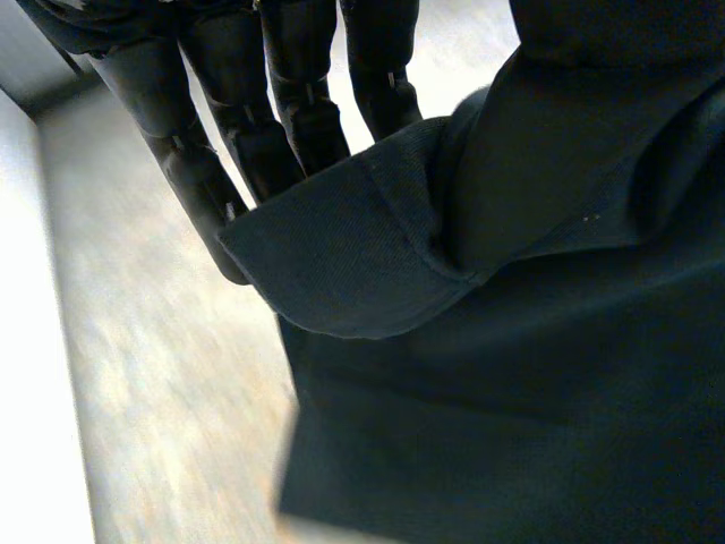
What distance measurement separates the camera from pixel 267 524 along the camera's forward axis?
579mm
